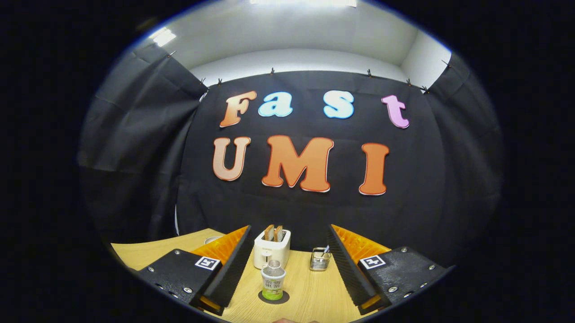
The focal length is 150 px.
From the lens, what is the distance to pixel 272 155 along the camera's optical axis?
2.532 ft

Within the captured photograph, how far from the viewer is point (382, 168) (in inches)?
25.08

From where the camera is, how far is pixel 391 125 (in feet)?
2.219

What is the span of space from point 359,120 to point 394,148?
0.871 feet

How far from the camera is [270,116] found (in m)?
0.861

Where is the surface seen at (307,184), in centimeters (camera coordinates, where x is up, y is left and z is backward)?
(-9.5, -7.6, -69.6)

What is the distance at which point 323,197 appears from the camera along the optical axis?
673 mm

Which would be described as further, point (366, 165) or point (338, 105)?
point (338, 105)

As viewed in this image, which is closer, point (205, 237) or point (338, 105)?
point (205, 237)

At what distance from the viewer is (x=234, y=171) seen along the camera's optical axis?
82.3 cm

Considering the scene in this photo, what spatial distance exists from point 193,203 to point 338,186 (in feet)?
3.181

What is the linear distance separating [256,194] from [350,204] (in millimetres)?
479

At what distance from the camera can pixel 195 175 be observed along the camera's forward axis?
915 millimetres

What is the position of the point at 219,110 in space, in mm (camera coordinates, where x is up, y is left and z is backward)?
(531, 588, -1018)

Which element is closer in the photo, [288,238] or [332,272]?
[332,272]

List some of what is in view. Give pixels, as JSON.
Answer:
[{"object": "bottle", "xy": [273, 280]}, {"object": "dark coaster", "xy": [283, 297]}, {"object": "tabletop", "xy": [309, 292]}]

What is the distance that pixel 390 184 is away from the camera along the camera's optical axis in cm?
61.1

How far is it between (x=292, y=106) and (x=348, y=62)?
1.227 metres
